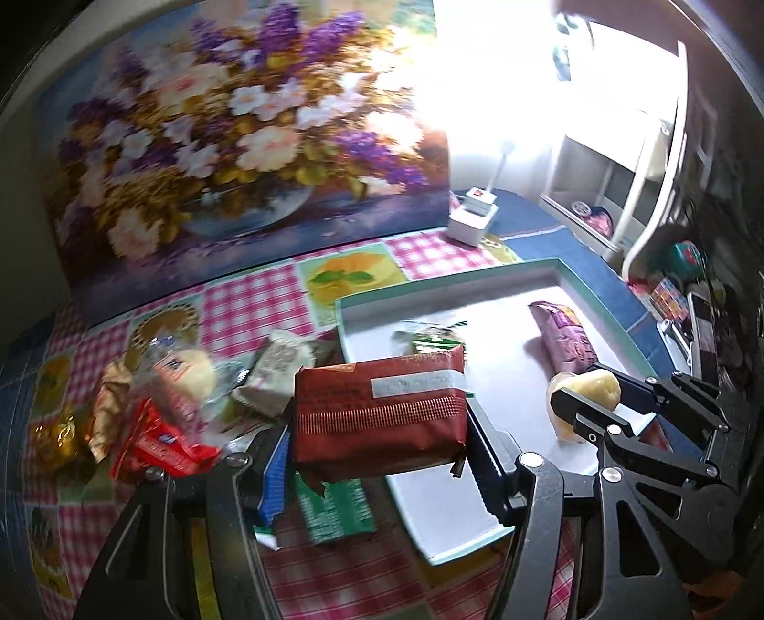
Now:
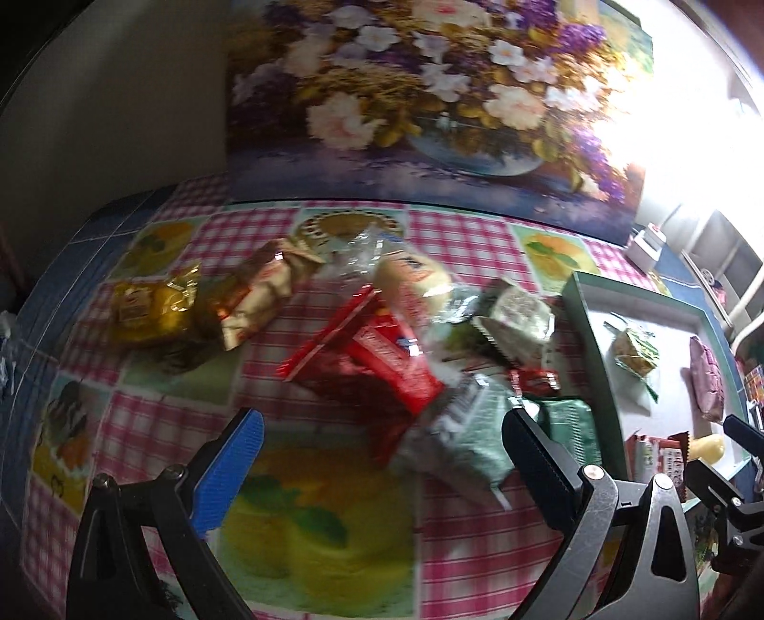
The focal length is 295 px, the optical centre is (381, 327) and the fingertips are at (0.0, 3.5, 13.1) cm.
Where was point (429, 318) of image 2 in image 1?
[196, 404]
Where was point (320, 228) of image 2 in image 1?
[142, 336]
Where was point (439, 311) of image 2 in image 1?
[204, 395]
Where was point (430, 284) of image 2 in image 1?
[188, 377]
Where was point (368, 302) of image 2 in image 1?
[145, 411]
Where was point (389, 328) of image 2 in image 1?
[154, 430]
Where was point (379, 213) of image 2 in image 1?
[182, 304]
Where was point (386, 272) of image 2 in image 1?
[157, 379]
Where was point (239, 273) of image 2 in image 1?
[91, 402]
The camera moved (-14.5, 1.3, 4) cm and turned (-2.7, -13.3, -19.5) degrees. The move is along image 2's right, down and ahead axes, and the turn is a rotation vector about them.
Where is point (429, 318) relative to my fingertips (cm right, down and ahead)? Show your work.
Same point in image 1: (196, 404)
Lens distortion: too large to triangulate
Depth ≈ 18.4 cm
Right of the camera = (x − centre x) × depth / focal length = (429 − 381) × 18.4 / 295 = 3.0 cm
Down from the camera = (y − centre y) × depth / focal length = (318 − 327) × 18.4 / 295 = -0.6 cm
Offset = (right, down, depth) − fingertips = (3.0, -0.6, 18.4) − (0.0, 3.5, 13.1) = (3.0, -4.1, 5.3) cm
If I closed now, would that point be between the fingertips? no
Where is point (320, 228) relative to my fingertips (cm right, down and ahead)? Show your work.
Same point in image 1: (142, 336)
Lens distortion: too large to triangulate
Depth ≈ 28.9 cm
Right of the camera ≈ -6.3 cm
Down from the camera ≈ -10.3 cm
Offset = (right, down, depth) − fingertips = (-6.3, -10.3, 28.9) − (0.0, 3.5, 13.1) = (-6.3, -13.8, 15.8) cm
If I closed now, would that point be between the fingertips? no
